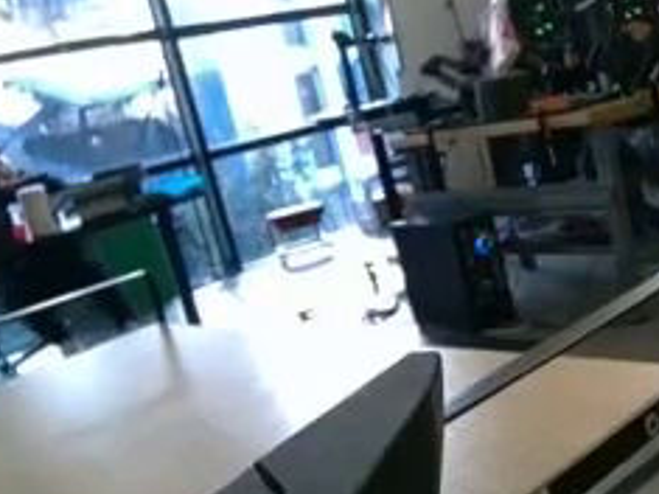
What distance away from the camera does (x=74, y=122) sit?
4.419m

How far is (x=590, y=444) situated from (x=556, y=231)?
3294 millimetres

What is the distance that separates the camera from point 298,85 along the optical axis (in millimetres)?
4707

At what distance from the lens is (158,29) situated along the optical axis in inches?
178.15

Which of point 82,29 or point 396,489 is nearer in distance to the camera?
point 396,489

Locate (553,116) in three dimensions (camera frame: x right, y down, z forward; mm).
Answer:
(674, -396, 2683)

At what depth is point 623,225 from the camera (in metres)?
2.858

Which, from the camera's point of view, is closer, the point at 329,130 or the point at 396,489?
the point at 396,489

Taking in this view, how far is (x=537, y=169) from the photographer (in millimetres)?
3152

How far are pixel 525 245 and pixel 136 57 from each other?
2.121 m

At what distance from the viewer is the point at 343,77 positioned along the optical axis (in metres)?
4.737

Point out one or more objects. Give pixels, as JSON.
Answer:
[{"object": "shelf", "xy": [206, 433]}]

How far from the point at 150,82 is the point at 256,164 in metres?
0.599

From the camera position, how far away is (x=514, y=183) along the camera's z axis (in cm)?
327.3

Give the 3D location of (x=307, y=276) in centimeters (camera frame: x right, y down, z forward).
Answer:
(-8.1, 13.1, 423.6)

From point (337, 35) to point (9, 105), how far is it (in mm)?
1499

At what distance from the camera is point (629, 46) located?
9.024 feet
